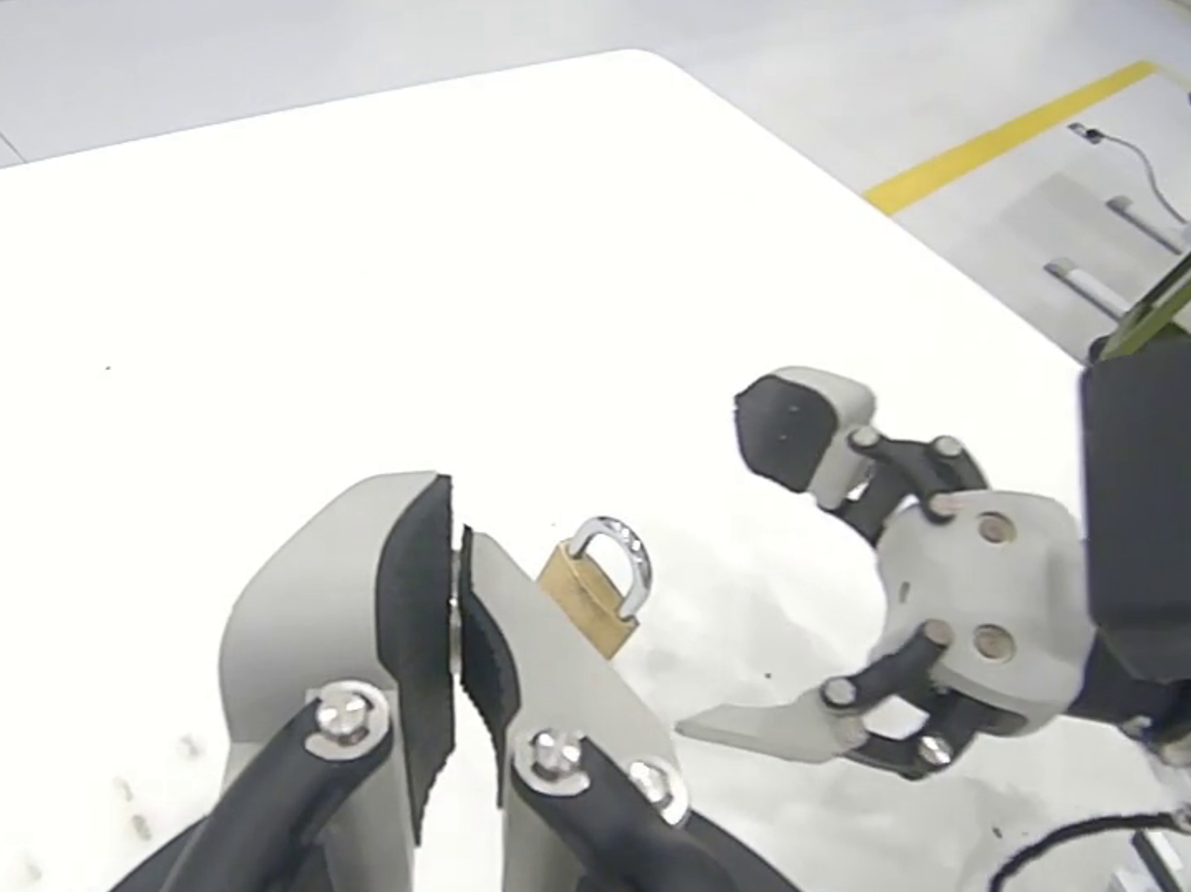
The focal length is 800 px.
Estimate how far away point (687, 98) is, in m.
0.632
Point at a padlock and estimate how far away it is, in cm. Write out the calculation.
Location: (599, 587)
Edge pixels: (569, 538), (637, 615)
Apparent span = √((637 − 569)² + (615 − 538)²) = 103 px
True span ≈ 3.9 cm
Distance = focal length × true span / apparent span = 800 × 3.9 / 103 = 30.3 cm
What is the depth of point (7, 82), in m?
1.388
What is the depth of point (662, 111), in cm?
60.8
